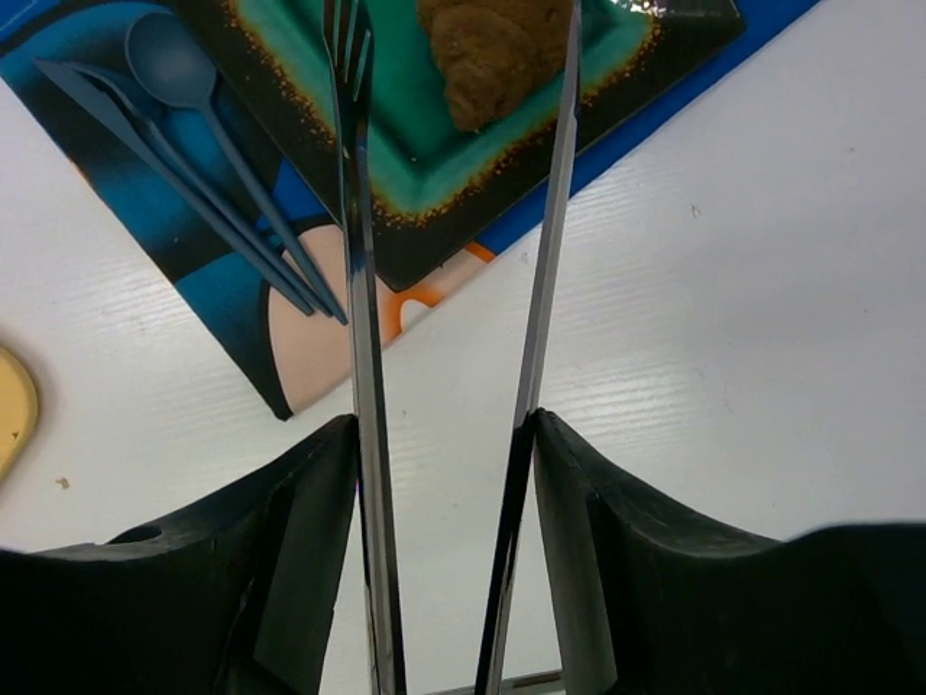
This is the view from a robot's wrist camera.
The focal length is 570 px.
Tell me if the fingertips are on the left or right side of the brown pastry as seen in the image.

left

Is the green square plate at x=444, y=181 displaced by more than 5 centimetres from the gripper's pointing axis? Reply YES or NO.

NO.

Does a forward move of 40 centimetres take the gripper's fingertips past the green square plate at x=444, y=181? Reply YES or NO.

YES.

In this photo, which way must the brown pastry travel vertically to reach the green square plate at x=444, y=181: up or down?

down

